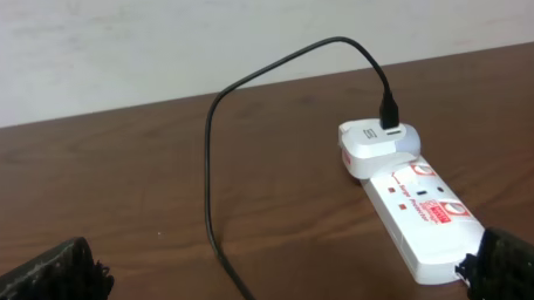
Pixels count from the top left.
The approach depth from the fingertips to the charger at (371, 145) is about 237 mm.
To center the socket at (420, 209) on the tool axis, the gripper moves 115 mm right and 113 mm down.
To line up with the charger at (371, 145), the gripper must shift right.
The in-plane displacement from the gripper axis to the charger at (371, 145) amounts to 85 mm right and 85 mm down.
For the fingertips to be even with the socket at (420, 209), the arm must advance 180 mm.
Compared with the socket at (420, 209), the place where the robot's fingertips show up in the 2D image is lower.
